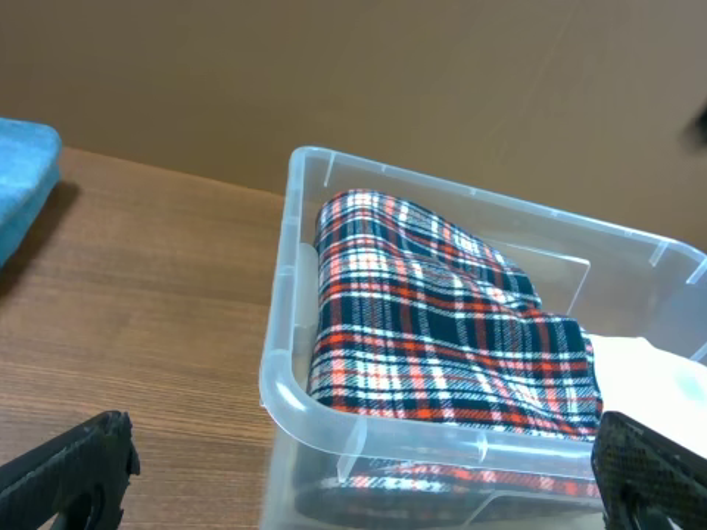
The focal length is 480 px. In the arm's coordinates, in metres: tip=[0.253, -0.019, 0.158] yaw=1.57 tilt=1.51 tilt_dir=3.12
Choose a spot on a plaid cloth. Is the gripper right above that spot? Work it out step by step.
Plaid cloth: at (445, 351)
Spot straight below the gripper: below the picture
Gap right in the picture: about 0.063 m
Gap up in the picture: about 0.128 m
Picture right, in the arm's axes = (cos(yaw), sin(yaw)) = (cos(1.57), sin(1.57)) = (0.001, 1.000)
Picture up, in the arm's axes = (-sin(yaw), cos(yaw)) = (-1.000, 0.001)
Move = gap right * picture right + gap up * picture up = 0.063 * (0.001, 1.000) + 0.128 * (-1.000, 0.001) = (-0.128, 0.063) m
Goal = tip + move = (0.253, -0.019) + (-0.128, 0.063) = (0.125, 0.044) m
Length of the move = sqrt((-0.128)^2 + 0.063^2) = 0.143 m
Lined up (within 0.02 m)? 0.143 >= 0.02, so no
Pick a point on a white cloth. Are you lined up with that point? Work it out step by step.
White cloth: at (670, 392)
Spot straight below the gripper: below the picture
Gap right in the picture: about 0.262 m
Gap up in the picture: about 0.189 m
Picture right, in the arm's axes = (cos(yaw), sin(yaw)) = (cos(1.57), sin(1.57)) = (0.001, 1.000)
Picture up, in the arm's axes = (-sin(yaw), cos(yaw)) = (-1.000, 0.001)
Move = gap right * picture right + gap up * picture up = 0.262 * (0.001, 1.000) + 0.189 * (-1.000, 0.001) = (-0.189, 0.262) m
Goal = tip + move = (0.253, -0.019) + (-0.189, 0.262) = (0.064, 0.243) m
Length of the move = sqrt((-0.189)^2 + 0.262^2) = 0.323 m
Lined up (within 0.02 m)? 0.323 >= 0.02, so no
